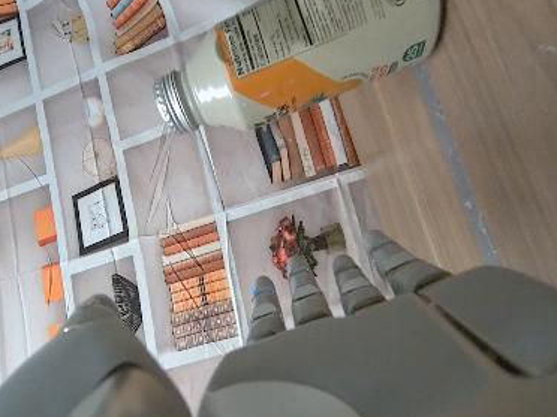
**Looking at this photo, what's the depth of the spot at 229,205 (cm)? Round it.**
The spot at 229,205 sits about 54 cm away.

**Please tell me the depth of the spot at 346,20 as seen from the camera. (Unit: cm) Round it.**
Looks like 20 cm.

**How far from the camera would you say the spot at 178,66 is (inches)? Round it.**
About 24 in.

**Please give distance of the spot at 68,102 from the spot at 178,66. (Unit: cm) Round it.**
Roughly 23 cm in a straight line.

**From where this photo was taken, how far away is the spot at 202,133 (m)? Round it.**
0.57 m from the camera.

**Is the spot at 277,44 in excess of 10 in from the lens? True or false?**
False

